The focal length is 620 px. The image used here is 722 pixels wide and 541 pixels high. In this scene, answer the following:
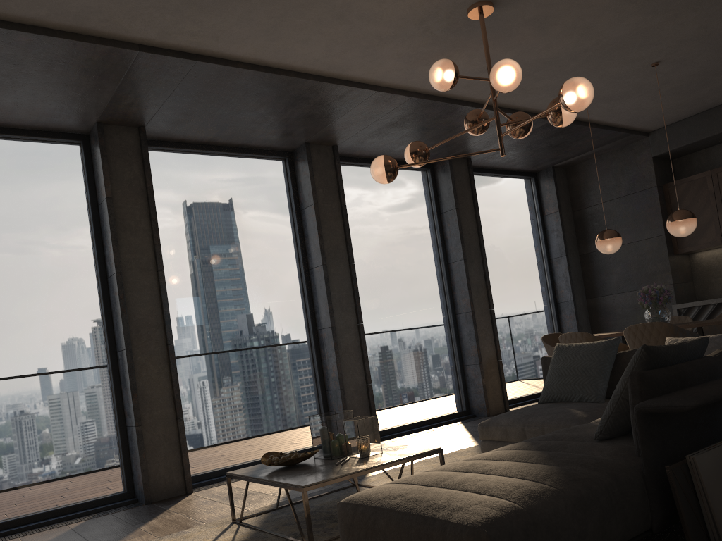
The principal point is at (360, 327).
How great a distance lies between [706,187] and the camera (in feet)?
23.5

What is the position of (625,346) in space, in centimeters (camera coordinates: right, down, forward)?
(224, 16, 528)

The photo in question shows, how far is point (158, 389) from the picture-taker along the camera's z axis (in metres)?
4.95

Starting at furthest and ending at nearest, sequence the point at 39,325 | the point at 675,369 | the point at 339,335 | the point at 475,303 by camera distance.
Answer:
the point at 475,303 → the point at 339,335 → the point at 39,325 → the point at 675,369

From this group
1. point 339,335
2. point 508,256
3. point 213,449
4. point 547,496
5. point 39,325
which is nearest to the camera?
point 547,496

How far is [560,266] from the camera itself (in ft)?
27.2

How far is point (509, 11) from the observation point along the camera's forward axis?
166 inches

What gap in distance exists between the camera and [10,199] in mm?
4738

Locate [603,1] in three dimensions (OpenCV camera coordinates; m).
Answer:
(1.65, -2.23, 4.25)

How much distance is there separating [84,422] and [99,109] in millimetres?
2393

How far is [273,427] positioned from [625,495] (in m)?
3.93

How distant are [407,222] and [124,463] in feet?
12.9

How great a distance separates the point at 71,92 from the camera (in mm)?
4353

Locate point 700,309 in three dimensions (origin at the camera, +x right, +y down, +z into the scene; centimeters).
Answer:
(388, -21, 711)

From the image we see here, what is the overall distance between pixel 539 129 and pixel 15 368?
547 cm

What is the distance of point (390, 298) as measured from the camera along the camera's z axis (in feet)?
22.2

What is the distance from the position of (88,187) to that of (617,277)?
20.6 feet

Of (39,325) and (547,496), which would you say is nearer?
(547,496)

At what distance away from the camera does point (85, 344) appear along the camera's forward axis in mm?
4925

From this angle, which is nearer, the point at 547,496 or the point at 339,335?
the point at 547,496

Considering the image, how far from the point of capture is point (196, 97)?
4.71 metres

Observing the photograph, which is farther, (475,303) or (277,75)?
(475,303)

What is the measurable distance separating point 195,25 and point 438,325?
4.24m
